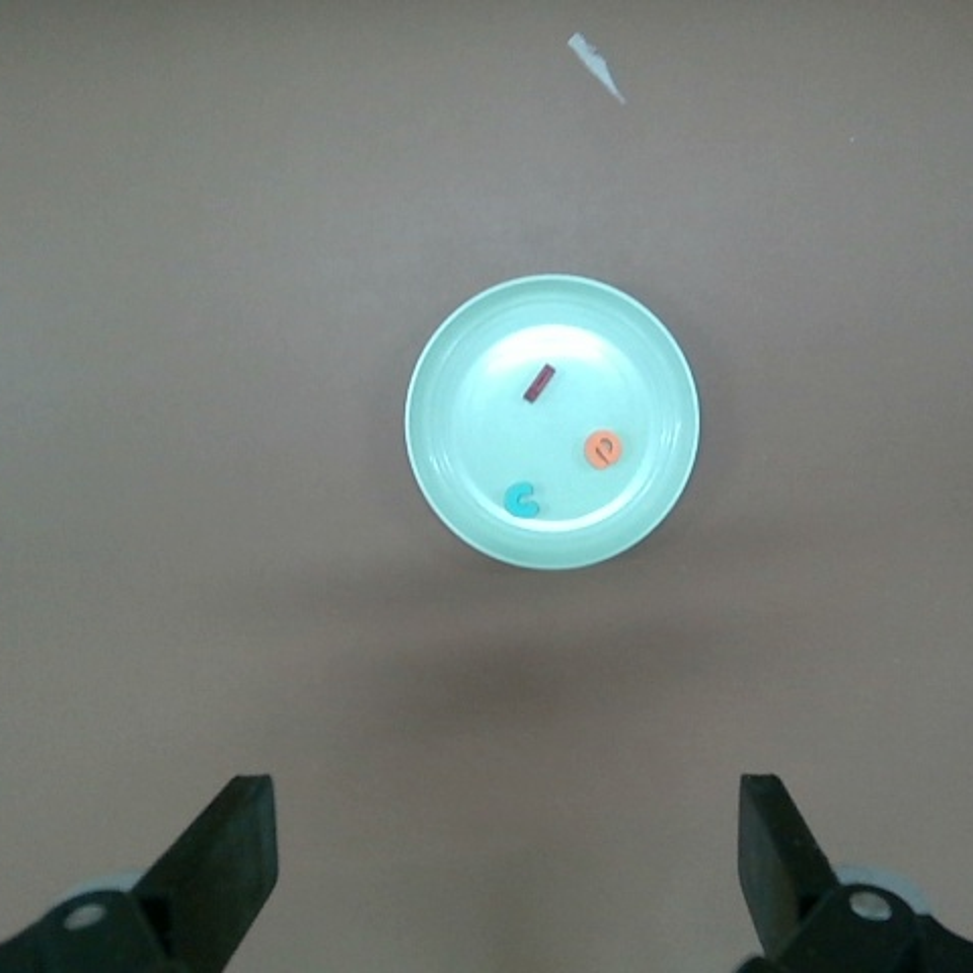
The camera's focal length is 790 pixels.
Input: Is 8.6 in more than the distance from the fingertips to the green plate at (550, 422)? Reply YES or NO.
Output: NO
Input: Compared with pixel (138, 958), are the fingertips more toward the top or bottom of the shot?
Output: top
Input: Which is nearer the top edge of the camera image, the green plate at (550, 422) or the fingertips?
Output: the green plate at (550, 422)
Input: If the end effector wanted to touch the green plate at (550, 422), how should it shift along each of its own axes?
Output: right 0.1 in, up 3.1 in, forward 15.3 in
